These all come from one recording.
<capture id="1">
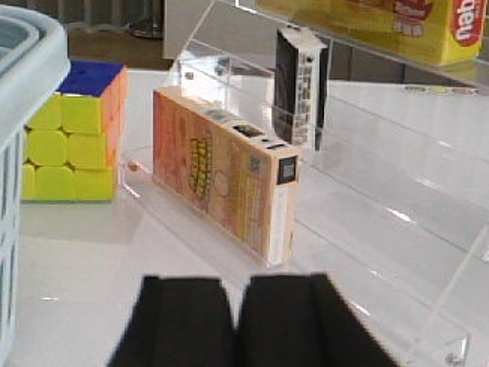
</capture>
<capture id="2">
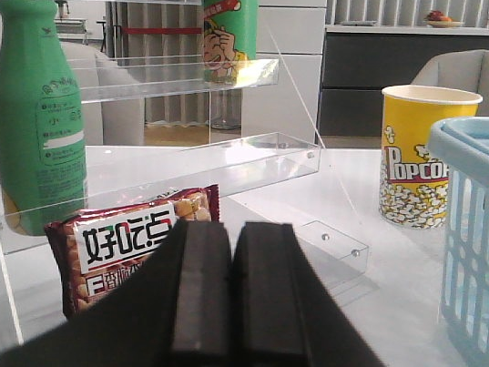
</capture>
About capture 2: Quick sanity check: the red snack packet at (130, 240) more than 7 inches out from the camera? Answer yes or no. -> yes
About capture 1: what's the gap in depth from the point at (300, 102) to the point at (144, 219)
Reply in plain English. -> The range offset of the point at (144, 219) beyond the point at (300, 102) is 3.0 inches.
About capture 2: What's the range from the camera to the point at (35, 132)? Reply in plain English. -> The z-distance from the camera to the point at (35, 132) is 12.8 inches.
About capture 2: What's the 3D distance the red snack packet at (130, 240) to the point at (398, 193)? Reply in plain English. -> Measured in 3D, the distance from the red snack packet at (130, 240) to the point at (398, 193) is 15.6 inches.
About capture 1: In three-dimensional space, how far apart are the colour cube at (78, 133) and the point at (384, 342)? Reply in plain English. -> From the colour cube at (78, 133) to the point at (384, 342) it is 10.4 inches.
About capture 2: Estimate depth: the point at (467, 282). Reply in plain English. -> The estimated depth of the point at (467, 282) from the camera is 14.6 inches.
